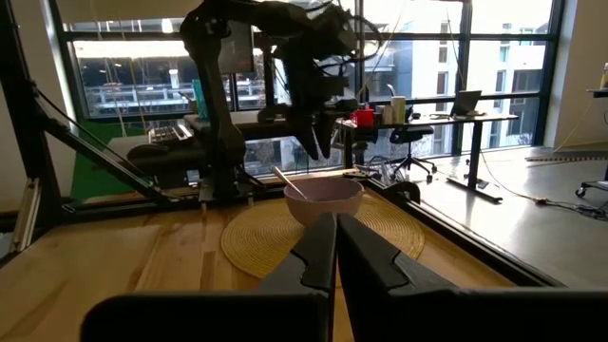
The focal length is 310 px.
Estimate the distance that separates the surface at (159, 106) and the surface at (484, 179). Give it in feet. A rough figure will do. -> about 12 feet
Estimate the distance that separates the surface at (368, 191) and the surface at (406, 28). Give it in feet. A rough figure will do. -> about 11 feet
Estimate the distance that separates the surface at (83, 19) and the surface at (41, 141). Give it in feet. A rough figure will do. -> about 10 feet
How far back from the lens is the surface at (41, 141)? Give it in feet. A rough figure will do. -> about 2 feet
